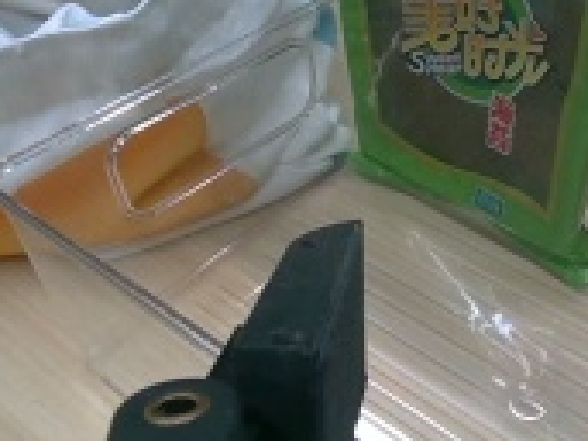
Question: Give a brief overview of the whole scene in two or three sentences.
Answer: A dark gripper reaches over a light wood-grain table. Behind it is a clear plastic container with something orange and some pale, crumpled material in or behind it. To the right stands a green-edged packet with Chinese lettering, and some shiny clear plastic lies on the table.

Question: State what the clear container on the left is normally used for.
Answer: Holding or storing items

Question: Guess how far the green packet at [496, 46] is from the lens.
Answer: Roughly 22.6 cm from the viewpoint.

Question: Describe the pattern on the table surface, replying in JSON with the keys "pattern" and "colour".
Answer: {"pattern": "wood-grain streaks", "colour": "light beige"}

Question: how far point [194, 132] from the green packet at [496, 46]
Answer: I get 10.7 cm.

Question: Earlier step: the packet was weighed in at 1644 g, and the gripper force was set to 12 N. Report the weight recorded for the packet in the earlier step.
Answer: 1644 g

